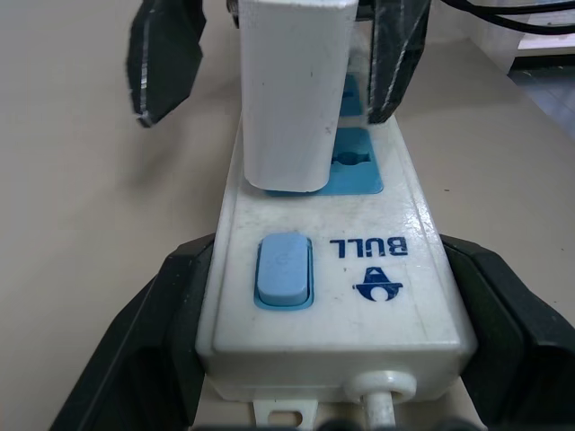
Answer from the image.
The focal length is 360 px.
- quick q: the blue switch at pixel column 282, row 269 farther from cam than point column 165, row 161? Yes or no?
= no
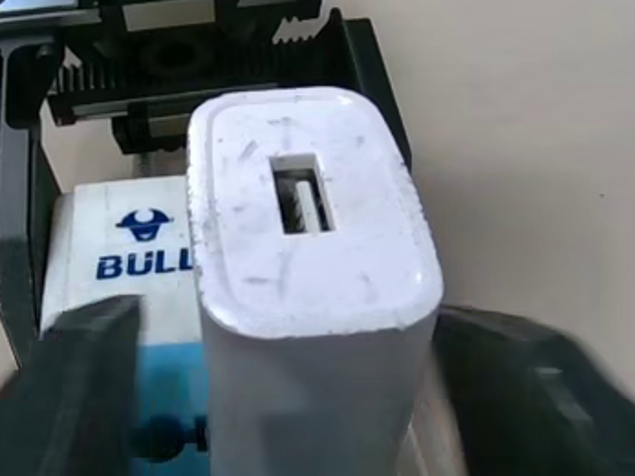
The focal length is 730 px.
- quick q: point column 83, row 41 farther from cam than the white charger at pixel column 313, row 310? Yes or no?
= yes
